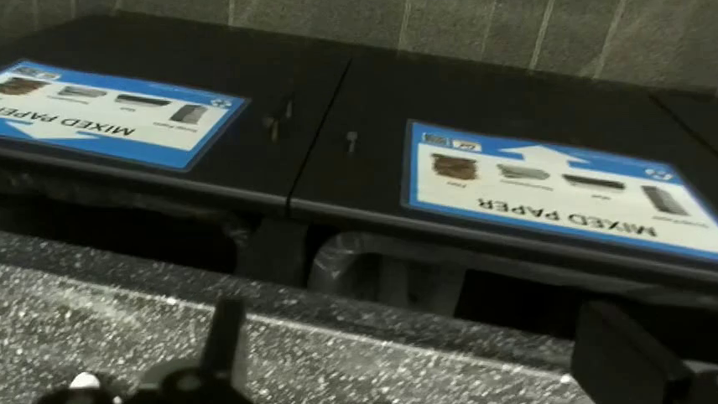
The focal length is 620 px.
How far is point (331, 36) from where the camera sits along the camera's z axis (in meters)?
1.120

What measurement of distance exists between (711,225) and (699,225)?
0.012 meters

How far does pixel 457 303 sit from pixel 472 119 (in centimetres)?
26.7

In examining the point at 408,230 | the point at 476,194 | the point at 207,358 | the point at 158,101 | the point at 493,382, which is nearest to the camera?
the point at 207,358

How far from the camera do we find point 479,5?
1.080 metres

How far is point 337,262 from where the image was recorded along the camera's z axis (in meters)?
0.552

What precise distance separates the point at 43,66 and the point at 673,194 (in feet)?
2.305

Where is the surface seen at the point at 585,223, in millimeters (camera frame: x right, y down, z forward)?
(189, 19, 543)

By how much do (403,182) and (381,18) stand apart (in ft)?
2.014

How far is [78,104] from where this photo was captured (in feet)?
2.036

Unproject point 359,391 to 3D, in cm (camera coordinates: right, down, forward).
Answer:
(0.0, 10.9, 35.0)

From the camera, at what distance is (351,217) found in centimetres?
50.4

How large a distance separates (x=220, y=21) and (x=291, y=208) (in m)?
0.731

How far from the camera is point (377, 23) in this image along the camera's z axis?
1.102 m

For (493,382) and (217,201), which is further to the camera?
(217,201)

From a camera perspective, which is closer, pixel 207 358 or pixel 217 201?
pixel 207 358

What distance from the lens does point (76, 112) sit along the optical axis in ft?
1.954

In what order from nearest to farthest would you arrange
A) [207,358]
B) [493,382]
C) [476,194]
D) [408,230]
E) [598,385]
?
[207,358] → [598,385] → [493,382] → [408,230] → [476,194]

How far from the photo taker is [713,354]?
1.839 ft

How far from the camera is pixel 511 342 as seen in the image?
345 millimetres

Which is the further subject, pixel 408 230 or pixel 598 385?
pixel 408 230

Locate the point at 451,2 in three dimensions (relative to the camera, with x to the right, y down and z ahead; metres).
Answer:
(0.153, -0.335, 1.080)

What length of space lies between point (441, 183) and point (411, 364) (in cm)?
26.4
